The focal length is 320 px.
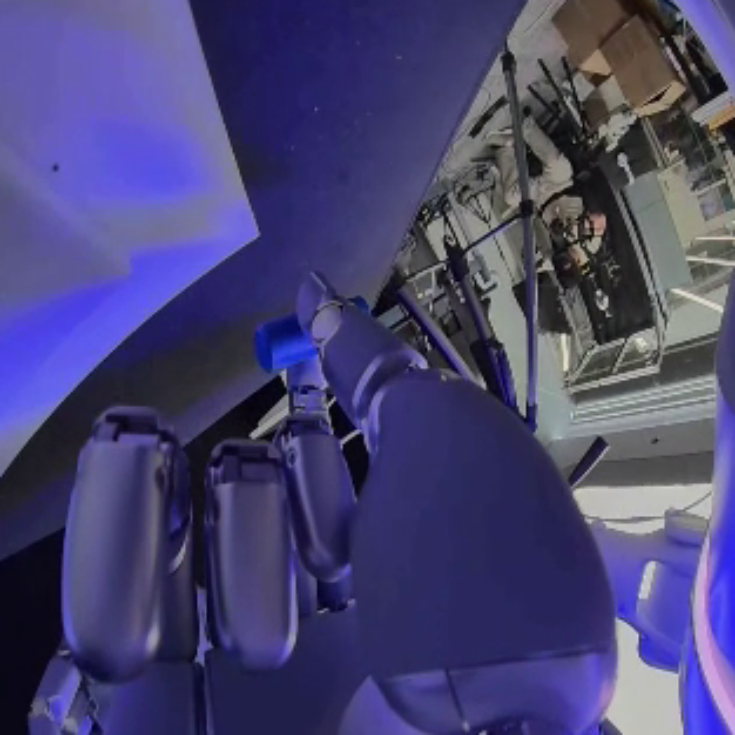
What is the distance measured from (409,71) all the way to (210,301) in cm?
15.0

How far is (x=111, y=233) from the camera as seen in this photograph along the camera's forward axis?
8.5cm

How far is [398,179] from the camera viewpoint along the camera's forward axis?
0.669 ft

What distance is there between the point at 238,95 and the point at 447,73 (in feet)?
0.33

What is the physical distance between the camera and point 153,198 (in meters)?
0.09

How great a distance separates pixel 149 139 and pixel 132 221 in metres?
0.03

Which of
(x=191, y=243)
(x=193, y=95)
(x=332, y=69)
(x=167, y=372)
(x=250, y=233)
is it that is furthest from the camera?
(x=167, y=372)

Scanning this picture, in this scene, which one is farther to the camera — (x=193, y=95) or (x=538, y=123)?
(x=538, y=123)

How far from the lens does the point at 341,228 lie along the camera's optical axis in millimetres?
224

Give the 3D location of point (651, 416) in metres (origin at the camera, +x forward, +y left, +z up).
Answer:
(2.258, -2.689, -0.271)

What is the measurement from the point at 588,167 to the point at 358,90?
2315 mm

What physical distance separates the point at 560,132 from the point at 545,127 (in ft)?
0.34

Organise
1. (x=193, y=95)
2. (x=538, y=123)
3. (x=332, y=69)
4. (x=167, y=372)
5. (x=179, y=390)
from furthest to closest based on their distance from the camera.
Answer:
(x=538, y=123), (x=179, y=390), (x=167, y=372), (x=332, y=69), (x=193, y=95)

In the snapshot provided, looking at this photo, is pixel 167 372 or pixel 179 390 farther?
pixel 179 390

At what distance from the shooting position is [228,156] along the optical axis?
10.3cm

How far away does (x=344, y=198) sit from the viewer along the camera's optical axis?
18.8 cm

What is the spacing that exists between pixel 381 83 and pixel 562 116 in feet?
7.52

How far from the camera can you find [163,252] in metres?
0.12

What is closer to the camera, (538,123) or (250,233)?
(250,233)

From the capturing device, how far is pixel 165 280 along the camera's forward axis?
0.13m

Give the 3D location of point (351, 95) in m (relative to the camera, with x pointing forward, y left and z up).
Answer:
(0.115, 0.007, 0.091)

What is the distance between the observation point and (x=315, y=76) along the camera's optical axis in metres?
0.10

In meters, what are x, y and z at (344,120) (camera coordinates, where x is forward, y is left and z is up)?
(0.127, 0.010, 0.088)
